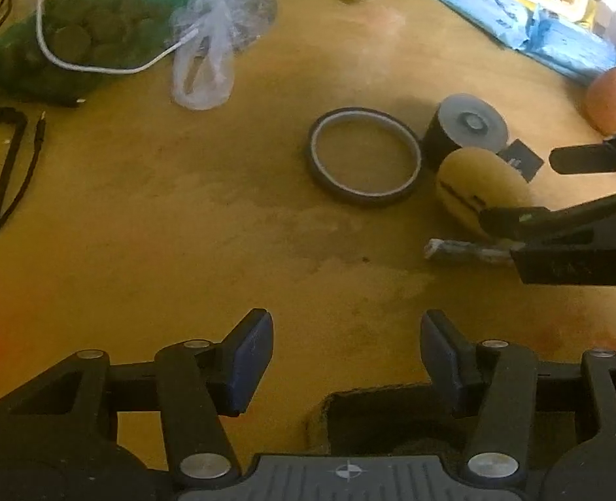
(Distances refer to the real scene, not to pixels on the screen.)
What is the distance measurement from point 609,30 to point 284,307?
524 mm

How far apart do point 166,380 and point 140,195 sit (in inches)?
9.34

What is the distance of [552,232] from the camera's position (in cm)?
20.1

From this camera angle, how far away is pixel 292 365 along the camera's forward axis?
0.897ft

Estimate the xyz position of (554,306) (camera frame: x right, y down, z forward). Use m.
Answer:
(0.178, 0.044, 0.320)

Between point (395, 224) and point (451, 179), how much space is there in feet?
0.17

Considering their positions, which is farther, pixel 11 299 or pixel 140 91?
pixel 140 91

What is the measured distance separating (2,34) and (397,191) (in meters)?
0.34

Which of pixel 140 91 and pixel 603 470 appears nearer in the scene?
pixel 603 470

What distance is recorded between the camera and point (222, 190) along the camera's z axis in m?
0.32

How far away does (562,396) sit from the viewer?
0.09 m

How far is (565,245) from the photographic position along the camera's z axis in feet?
0.62

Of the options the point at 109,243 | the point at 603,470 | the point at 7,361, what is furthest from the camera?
the point at 109,243

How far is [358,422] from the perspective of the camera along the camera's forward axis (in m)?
0.25

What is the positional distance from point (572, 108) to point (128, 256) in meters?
0.44

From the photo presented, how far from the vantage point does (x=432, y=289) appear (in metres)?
0.31

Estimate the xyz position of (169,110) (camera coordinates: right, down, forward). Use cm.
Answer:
(-10.5, -10.2, 34.2)

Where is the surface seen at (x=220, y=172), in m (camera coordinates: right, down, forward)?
(-0.060, -0.052, 0.325)

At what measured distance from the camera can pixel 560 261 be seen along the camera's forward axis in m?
0.19

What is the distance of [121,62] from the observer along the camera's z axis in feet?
1.09

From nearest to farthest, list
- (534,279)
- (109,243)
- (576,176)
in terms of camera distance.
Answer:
(534,279), (109,243), (576,176)

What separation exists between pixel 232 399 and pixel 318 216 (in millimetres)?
226

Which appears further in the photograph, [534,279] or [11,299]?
[11,299]
